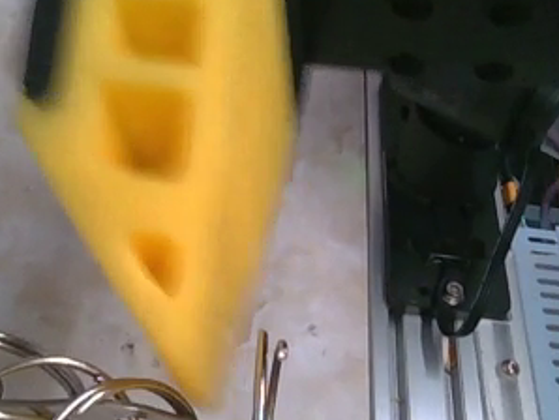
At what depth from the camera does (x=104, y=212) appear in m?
0.079

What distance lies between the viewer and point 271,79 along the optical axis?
10.4 cm

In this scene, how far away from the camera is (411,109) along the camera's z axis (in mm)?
431

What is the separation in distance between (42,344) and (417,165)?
236mm

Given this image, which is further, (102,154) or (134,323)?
(134,323)

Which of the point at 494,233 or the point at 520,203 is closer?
the point at 520,203

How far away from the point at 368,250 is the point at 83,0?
378mm

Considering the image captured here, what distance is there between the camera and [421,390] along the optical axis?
39.4 centimetres

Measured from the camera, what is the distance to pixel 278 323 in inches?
16.14

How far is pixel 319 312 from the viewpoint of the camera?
1.370ft

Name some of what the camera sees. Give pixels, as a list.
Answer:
- keyring (259, 390)

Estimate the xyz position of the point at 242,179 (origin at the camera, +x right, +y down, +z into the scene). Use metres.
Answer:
(-0.005, -0.004, 0.090)

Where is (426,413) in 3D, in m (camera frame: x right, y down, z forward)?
(0.077, 0.106, 0.387)

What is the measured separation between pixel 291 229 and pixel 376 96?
140 mm

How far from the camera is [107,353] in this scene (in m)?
0.386

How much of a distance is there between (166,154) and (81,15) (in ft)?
0.060

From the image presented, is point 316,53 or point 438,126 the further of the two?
point 438,126

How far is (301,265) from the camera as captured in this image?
1.430ft
